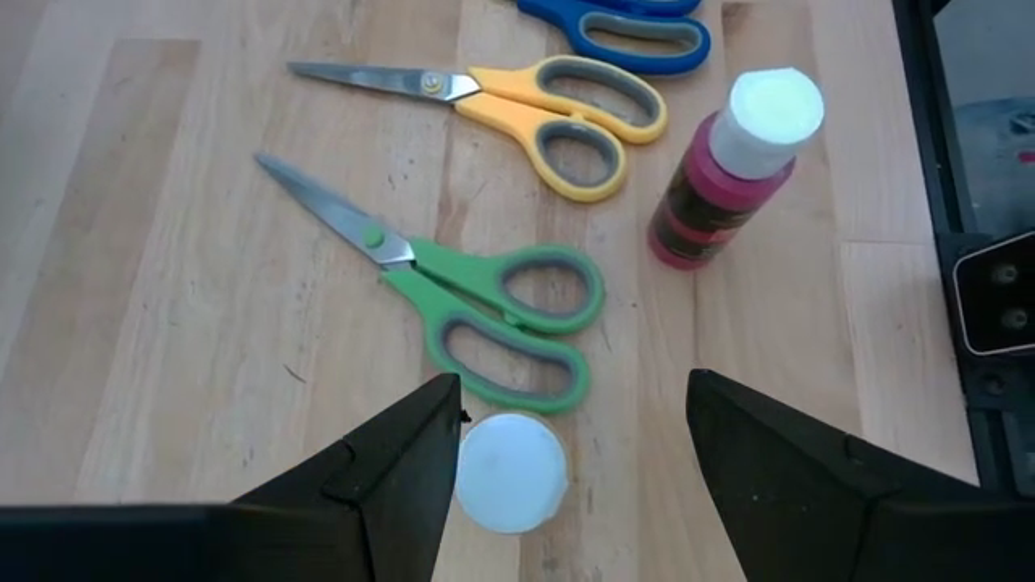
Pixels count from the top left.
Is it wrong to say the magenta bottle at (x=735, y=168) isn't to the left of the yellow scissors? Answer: no
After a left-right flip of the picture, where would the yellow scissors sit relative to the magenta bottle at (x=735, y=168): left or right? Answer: right
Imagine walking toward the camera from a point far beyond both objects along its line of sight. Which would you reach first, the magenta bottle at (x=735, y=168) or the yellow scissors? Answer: the yellow scissors
